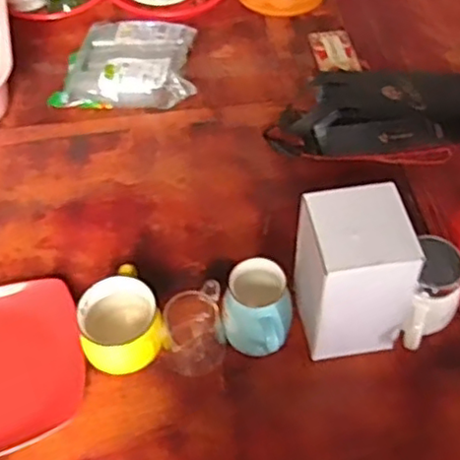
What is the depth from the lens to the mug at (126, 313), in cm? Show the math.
Opposite edges: (122, 265), (122, 375)
True size parallel to the image plane: about 13.1 cm
Apparent size = 375 - 265 = 110 px
Focal length: about 650 px
Depth = focal length * true size / apparent size = 650 * 13.1 / 110 = 77.4 cm
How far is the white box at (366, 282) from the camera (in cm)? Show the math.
Opposite edges: (360, 185), (360, 354)
True size parallel to the image plane: about 19.4 cm
Apparent size = 354 - 185 = 169 px
Depth = focal length * true size / apparent size = 650 * 19.4 / 169 = 74.6 cm
